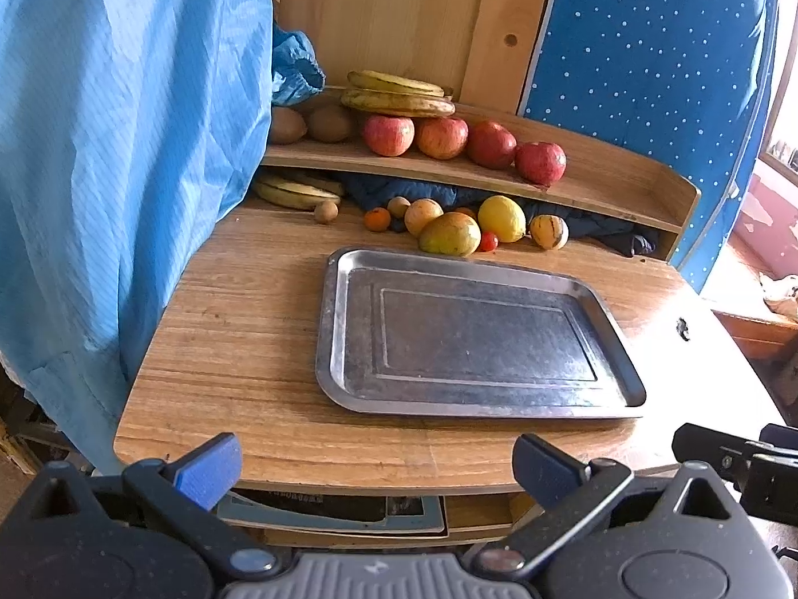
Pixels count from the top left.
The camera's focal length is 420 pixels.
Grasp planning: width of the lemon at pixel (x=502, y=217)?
Approx. 6.3cm.
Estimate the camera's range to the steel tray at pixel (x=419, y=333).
Approx. 37.3cm.
